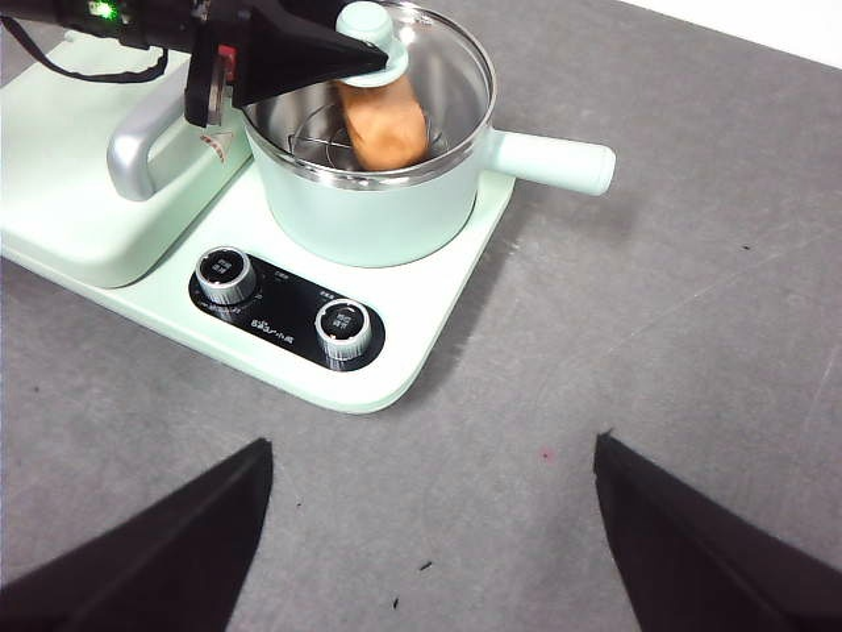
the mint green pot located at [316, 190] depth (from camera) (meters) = 0.343
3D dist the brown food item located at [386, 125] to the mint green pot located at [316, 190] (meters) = 0.061
